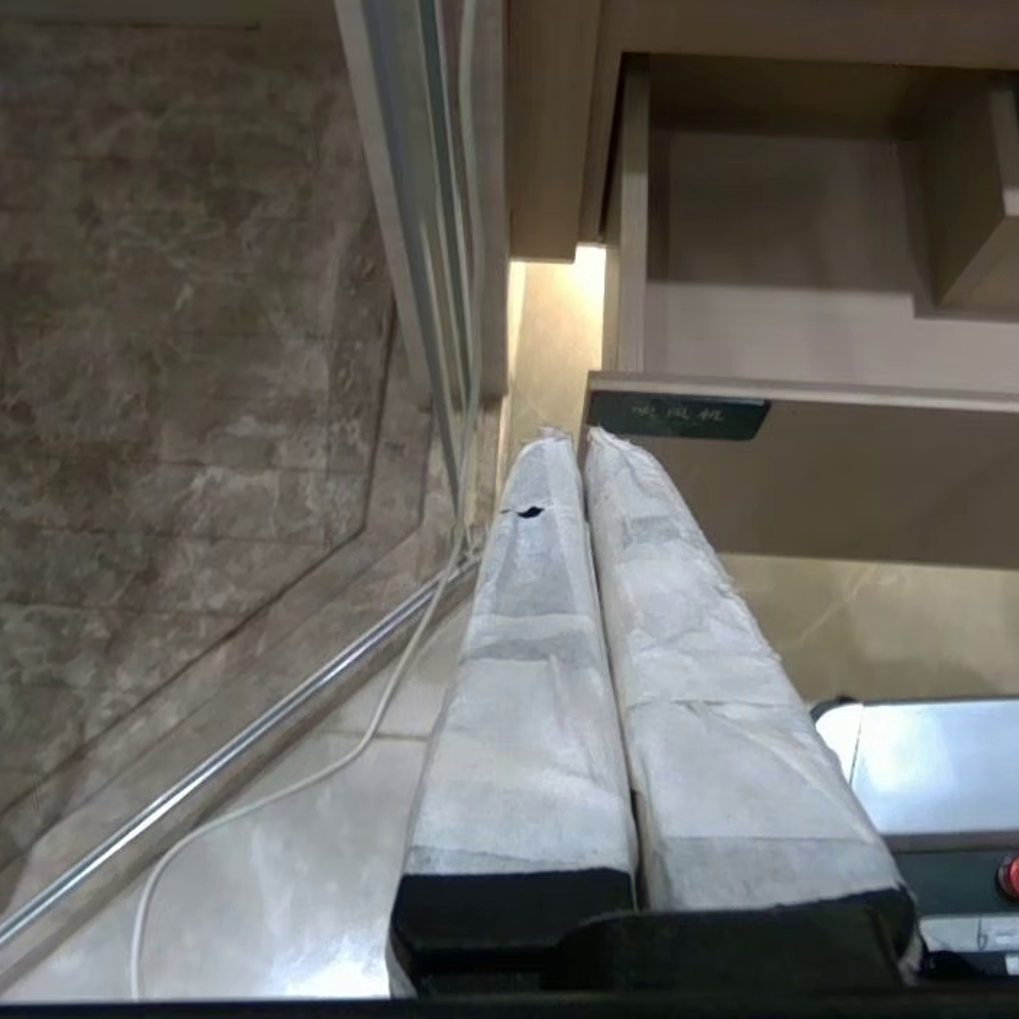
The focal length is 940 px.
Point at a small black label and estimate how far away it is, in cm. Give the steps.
Location: (628, 412)
Edges: (587, 411), (762, 422)
Size in pixels = sqrt((762 - 587)^2 + (422 - 411)^2) = 175 px
Actual size: about 9.1 cm
Depth = focal length * actual size / size in pixels = 940 * 9.1 / 175 = 48.9 cm
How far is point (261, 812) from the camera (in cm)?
74.1
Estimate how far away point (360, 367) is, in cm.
88.4
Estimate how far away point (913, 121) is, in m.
0.686
